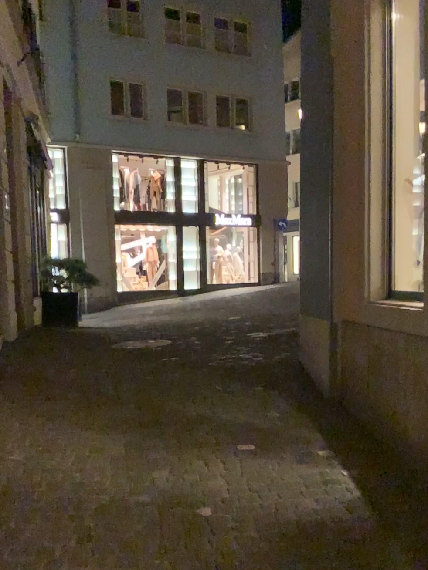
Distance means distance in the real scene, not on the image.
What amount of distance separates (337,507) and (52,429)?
2.09m

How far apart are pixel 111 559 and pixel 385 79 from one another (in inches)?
132

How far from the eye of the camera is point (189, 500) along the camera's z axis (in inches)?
134

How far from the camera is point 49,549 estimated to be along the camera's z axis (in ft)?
9.35

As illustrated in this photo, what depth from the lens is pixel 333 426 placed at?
4562mm

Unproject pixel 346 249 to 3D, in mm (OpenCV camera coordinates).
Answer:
(920, -245, 4849)

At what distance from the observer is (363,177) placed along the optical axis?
467cm

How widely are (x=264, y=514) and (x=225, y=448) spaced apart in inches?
38.0

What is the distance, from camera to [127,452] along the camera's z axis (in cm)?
413

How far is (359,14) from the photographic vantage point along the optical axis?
4598 mm

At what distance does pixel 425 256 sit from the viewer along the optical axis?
361 centimetres

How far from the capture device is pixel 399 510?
10.5 ft

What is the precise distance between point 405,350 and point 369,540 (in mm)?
1189

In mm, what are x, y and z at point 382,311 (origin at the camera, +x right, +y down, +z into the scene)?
(989, 157, 4082)

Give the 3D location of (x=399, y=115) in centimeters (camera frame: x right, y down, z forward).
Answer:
(117, -107, 446)

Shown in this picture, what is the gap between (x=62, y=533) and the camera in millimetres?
3004
